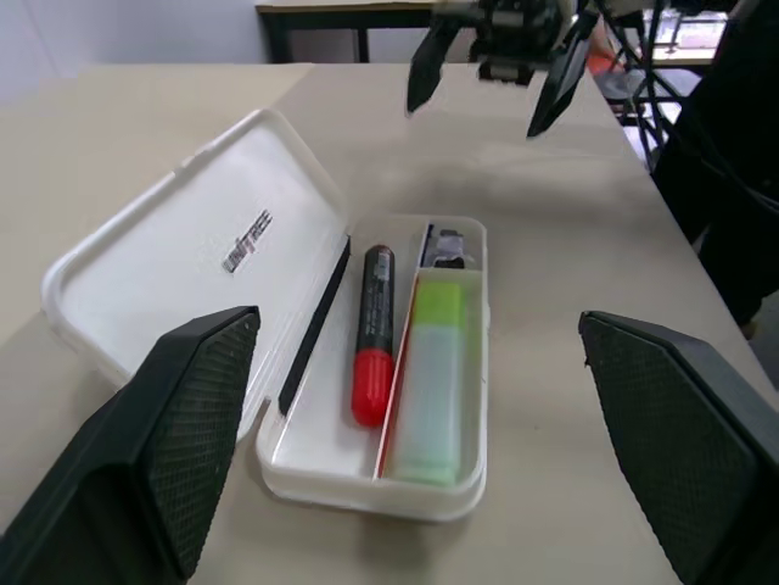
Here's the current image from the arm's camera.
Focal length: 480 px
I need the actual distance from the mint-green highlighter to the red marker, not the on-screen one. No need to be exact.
approximately 4 centimeters
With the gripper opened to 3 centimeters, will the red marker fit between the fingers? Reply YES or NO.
YES
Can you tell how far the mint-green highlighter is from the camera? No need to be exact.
approximately 21 centimeters
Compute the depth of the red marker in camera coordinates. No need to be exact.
approximately 23 centimeters
